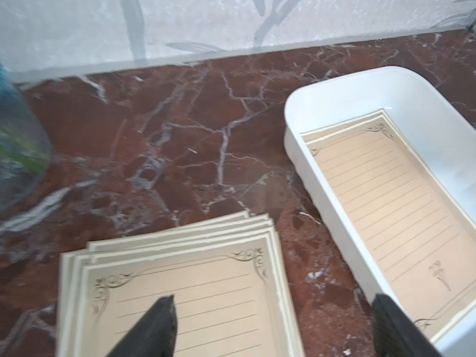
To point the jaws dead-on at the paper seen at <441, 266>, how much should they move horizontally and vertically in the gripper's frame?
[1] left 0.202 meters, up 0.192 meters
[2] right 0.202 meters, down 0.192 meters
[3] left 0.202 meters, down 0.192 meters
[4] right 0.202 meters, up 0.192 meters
2
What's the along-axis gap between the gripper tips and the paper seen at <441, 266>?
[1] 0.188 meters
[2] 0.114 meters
1
